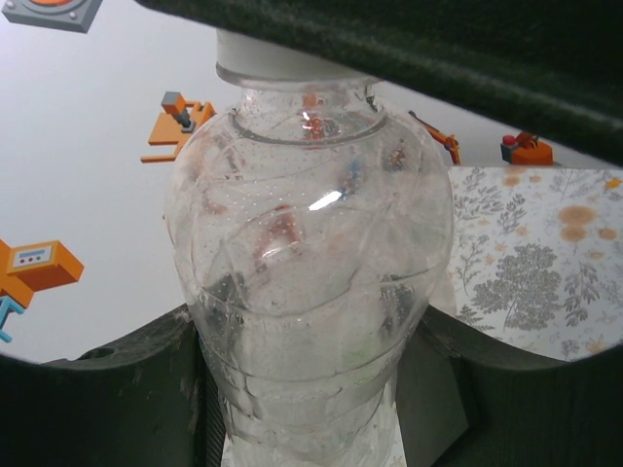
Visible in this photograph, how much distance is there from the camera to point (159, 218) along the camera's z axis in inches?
25.04

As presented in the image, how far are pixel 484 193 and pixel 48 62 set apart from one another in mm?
712

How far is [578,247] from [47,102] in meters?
0.753

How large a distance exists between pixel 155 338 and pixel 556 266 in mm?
567

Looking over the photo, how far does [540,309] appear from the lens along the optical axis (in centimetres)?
47.4

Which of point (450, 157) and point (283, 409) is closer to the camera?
point (283, 409)

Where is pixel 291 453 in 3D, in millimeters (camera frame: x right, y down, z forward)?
(-4, 50, 87)

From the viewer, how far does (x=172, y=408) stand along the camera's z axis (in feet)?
0.255

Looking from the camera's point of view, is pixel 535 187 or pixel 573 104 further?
pixel 535 187

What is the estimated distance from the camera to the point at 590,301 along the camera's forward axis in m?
0.458

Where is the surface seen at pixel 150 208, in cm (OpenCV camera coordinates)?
(-25.9, -4.2, 62.5)

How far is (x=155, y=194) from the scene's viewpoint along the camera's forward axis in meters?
0.627

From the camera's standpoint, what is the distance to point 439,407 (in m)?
0.077

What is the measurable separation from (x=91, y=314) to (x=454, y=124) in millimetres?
779

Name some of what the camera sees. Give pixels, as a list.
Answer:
- clear bottle (311, 272)

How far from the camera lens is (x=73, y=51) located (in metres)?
0.522

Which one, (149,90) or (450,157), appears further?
(450,157)

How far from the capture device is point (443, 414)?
0.245ft
